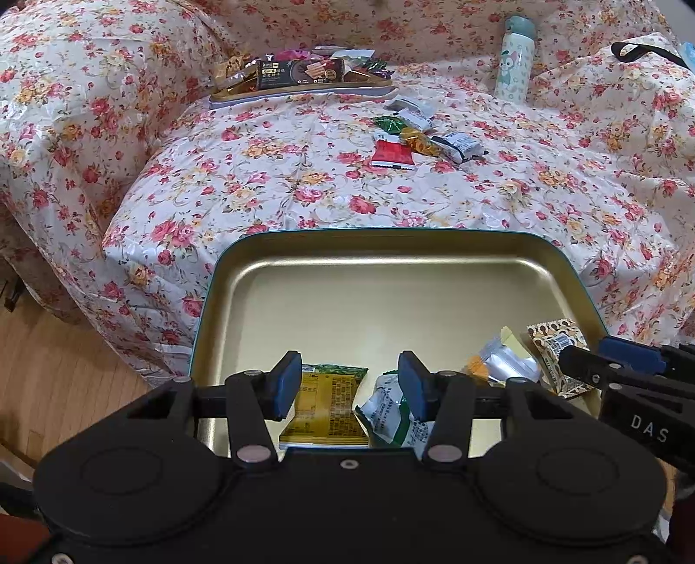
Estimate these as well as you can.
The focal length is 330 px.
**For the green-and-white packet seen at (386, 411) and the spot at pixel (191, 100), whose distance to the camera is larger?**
spot at pixel (191, 100)

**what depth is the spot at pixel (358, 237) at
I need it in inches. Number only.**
10.8

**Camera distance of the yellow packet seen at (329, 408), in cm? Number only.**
17.9

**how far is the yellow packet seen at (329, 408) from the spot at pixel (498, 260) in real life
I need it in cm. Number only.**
20.7

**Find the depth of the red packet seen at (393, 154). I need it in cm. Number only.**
34.3

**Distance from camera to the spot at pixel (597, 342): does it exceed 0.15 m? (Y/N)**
Y.

